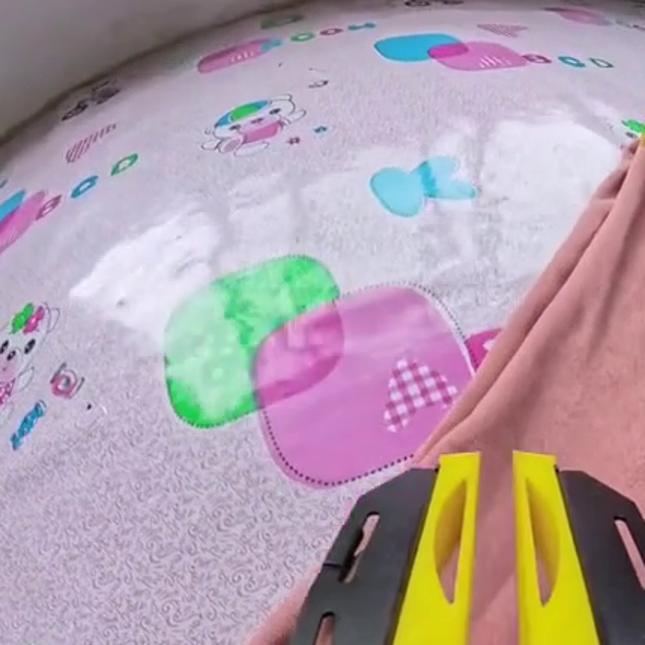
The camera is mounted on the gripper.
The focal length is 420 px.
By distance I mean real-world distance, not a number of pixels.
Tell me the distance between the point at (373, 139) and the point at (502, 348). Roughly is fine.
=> About 0.29 metres.
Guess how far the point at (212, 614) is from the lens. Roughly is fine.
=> About 0.20 metres.
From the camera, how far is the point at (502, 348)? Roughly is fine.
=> About 0.23 metres.
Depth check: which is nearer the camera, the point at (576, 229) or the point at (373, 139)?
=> The point at (576, 229).
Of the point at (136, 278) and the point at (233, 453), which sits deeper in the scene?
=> The point at (136, 278).
